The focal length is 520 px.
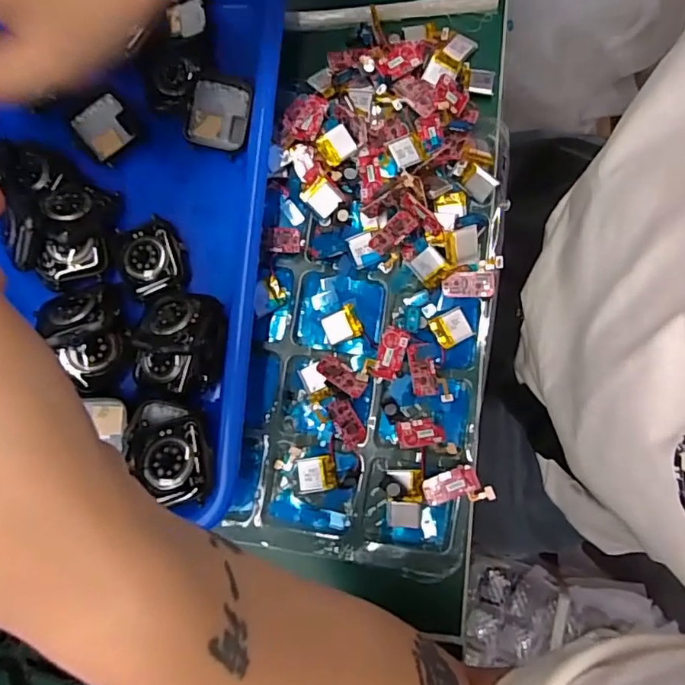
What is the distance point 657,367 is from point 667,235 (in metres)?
0.064

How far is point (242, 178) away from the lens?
310mm

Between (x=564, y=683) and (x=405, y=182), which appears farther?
(x=405, y=182)

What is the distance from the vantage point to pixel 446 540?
0.288 meters

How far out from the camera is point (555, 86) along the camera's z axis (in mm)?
700

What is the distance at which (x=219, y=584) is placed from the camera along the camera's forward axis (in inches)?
5.85

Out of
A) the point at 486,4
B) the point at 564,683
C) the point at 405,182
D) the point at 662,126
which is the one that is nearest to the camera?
the point at 564,683

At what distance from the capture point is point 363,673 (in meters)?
0.194

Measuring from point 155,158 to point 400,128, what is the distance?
0.145 metres

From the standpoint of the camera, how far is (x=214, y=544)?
16.3cm

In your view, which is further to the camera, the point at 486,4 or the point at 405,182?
the point at 486,4

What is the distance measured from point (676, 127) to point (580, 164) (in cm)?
19.5

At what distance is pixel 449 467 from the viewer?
0.934 feet

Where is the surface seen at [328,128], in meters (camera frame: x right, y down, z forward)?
(-0.008, -0.127, 0.301)

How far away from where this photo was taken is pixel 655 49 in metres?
0.657

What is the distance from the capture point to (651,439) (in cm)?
20.4

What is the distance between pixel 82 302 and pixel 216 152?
0.112 m

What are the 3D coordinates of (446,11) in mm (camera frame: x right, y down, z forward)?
(68, -215, 321)

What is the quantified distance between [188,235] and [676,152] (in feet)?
0.831

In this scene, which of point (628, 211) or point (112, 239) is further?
point (112, 239)

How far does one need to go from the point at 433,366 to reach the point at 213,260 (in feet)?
0.462

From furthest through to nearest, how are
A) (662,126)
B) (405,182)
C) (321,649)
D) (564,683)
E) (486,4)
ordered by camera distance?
(486,4), (405,182), (662,126), (564,683), (321,649)

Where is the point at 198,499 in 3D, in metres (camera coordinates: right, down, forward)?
(-0.067, 0.073, 0.260)
